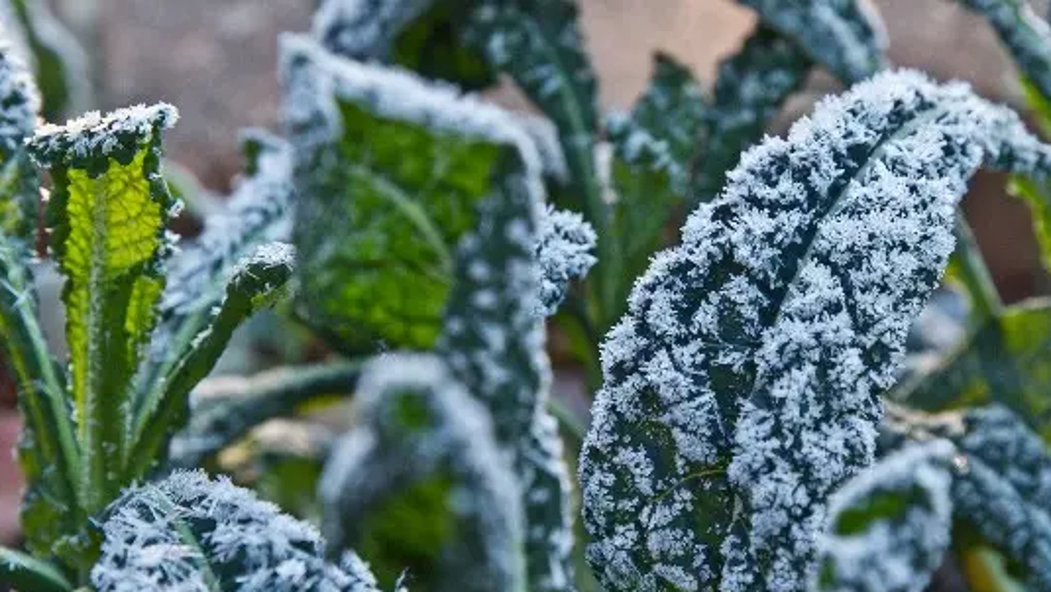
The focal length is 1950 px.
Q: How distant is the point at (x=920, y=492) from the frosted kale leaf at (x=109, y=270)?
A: The Euclidean distance from the frosted kale leaf at (x=109, y=270) to the point at (x=920, y=492) measures 25.1 cm.
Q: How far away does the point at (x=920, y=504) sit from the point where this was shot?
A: Measured from the camera, the point at (x=920, y=504) is 40.4 cm away.
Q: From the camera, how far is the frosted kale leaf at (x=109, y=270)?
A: The camera is separated from the frosted kale leaf at (x=109, y=270) by 54.3 cm.
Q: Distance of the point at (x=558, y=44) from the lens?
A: The depth of the point at (x=558, y=44) is 75.7 cm.
